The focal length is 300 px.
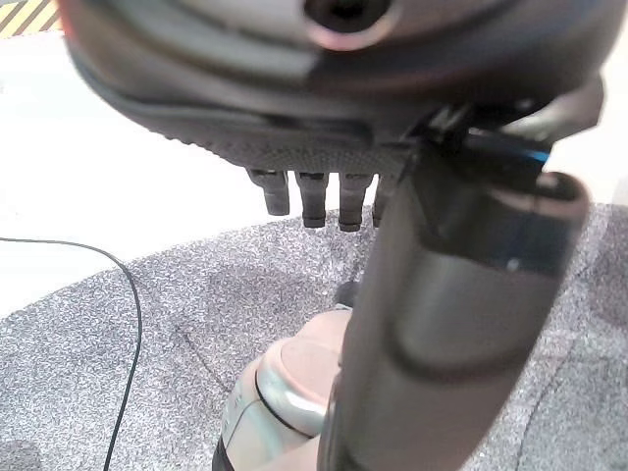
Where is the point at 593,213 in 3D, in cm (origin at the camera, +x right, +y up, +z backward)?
(45.5, 5.9, -50.6)

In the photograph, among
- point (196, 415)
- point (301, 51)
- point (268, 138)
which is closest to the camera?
point (301, 51)

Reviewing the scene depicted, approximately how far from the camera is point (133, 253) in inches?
20.33

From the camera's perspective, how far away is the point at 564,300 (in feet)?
1.630

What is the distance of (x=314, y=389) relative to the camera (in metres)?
0.179

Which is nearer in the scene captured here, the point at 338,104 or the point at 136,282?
the point at 338,104

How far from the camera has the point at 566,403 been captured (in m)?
0.486

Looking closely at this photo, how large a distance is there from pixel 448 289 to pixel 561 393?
613mm

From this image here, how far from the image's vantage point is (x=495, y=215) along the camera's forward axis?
1.90 inches

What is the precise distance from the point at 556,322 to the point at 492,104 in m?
0.589

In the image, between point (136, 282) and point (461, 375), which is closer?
point (461, 375)

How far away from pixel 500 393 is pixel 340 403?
4.0 cm

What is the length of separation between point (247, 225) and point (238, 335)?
18.8cm

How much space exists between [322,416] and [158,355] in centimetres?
44.8

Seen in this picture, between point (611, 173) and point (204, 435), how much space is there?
2.717 feet

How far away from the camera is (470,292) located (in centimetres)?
5.2

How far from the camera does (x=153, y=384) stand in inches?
19.72

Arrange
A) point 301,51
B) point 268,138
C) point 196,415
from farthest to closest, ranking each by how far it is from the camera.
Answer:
point 196,415
point 268,138
point 301,51

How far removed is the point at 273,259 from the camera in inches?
20.14

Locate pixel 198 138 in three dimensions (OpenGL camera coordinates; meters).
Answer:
(-0.028, 0.024, -0.065)

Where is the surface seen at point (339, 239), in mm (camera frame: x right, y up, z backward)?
(20, 14, -512)

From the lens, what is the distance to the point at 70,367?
50.6 centimetres

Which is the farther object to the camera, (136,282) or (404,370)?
(136,282)
